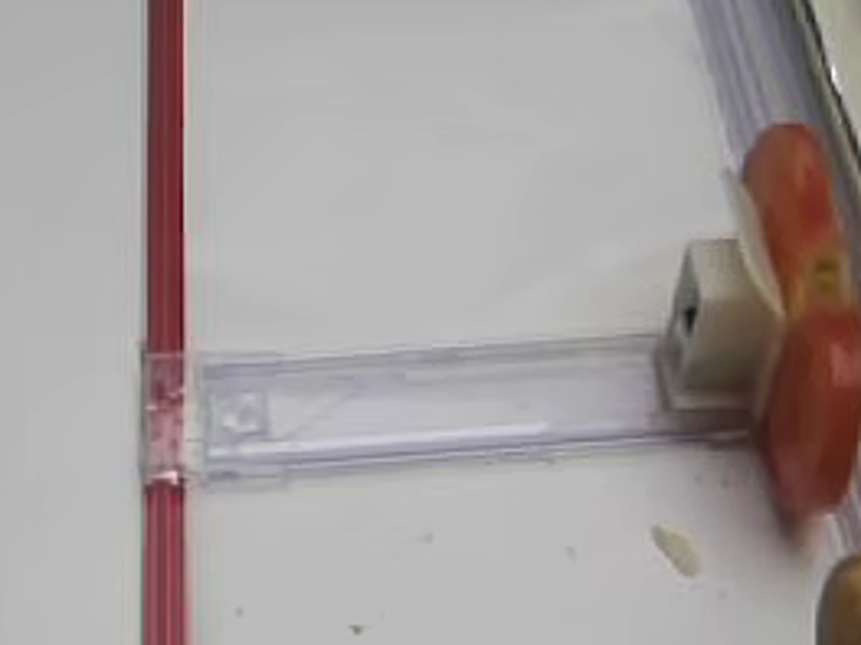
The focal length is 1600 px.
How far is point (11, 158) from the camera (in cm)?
46.2
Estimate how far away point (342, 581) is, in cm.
38.0
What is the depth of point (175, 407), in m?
0.411
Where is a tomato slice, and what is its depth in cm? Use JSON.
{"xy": [820, 387], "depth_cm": 34.0}
